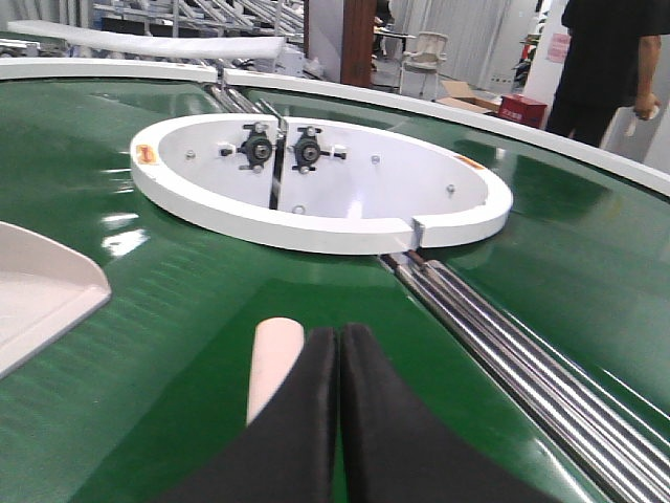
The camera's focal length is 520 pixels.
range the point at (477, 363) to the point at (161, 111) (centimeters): 94.8
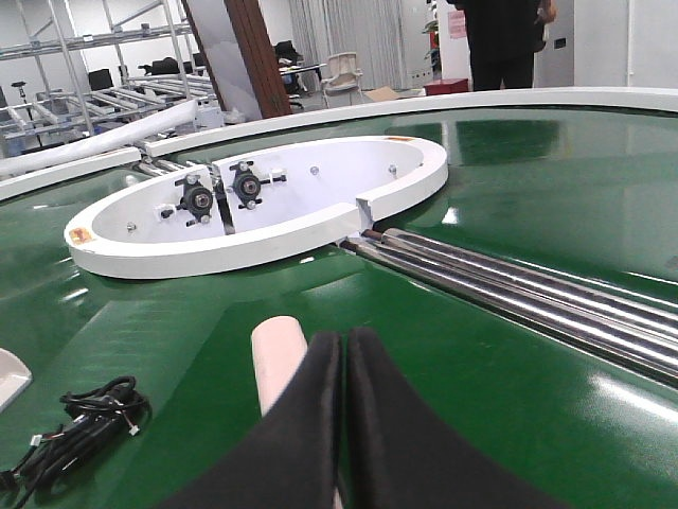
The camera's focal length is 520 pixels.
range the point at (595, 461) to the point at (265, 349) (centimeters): 21.2
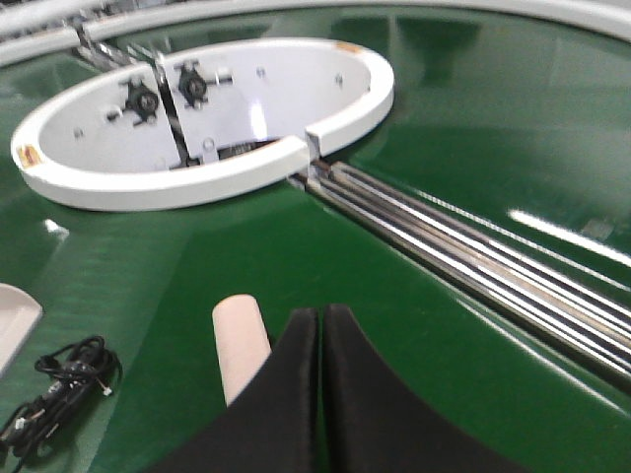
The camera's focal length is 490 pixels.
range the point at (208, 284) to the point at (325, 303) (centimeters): 12.8
